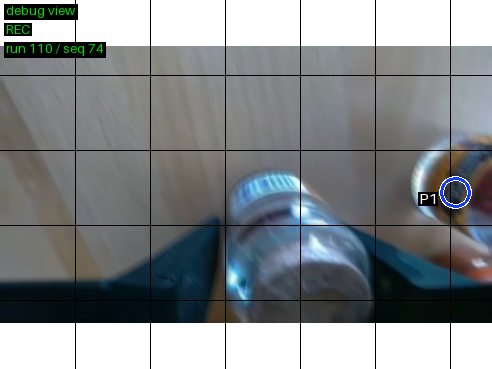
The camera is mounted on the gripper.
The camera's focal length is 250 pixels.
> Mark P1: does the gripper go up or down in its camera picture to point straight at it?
up
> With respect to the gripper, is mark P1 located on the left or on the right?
right
